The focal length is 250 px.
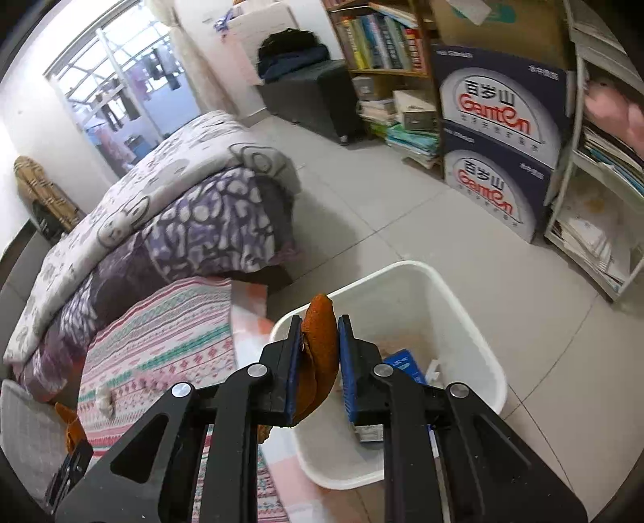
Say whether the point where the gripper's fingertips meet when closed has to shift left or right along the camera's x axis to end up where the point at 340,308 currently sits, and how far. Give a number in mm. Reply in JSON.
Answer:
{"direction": "right", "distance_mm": 23}

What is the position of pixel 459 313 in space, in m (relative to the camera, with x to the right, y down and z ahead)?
(0.150, 0.055, 0.238)

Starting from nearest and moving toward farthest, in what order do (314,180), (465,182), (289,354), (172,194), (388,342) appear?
(289,354) < (388,342) < (172,194) < (465,182) < (314,180)

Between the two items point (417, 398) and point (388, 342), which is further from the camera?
point (388, 342)

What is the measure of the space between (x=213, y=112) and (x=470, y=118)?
1.462m

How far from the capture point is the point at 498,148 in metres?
0.443

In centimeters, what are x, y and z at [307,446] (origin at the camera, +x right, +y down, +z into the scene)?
(-1.6, 19.4, 20.9)

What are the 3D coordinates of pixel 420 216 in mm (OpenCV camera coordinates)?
(293, -138, 692)

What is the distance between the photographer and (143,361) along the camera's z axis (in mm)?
330

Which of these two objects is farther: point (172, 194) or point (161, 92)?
point (161, 92)

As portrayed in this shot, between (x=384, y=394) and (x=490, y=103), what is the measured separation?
639 mm

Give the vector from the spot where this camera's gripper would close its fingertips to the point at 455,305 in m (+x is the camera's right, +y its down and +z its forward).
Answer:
(0.147, 0.011, 0.115)

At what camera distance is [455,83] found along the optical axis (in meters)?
0.437

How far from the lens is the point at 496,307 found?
45.6 cm

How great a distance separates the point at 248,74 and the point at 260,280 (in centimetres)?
187.8

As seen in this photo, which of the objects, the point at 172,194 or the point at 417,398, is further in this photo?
the point at 172,194

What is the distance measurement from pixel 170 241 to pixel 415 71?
804 mm

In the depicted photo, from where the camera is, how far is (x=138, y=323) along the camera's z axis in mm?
400

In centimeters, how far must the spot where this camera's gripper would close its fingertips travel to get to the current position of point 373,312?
23.4

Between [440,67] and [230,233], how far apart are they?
2.169 feet

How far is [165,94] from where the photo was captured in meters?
1.604

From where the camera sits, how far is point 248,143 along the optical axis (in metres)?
0.532

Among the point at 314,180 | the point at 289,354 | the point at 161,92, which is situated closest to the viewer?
the point at 289,354

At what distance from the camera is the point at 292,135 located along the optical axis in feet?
4.742

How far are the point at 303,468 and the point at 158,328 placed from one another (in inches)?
13.78

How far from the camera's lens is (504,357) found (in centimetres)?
38.7

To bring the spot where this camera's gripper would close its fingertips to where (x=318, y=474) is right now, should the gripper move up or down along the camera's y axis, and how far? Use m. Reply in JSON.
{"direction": "down", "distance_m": 0.174}
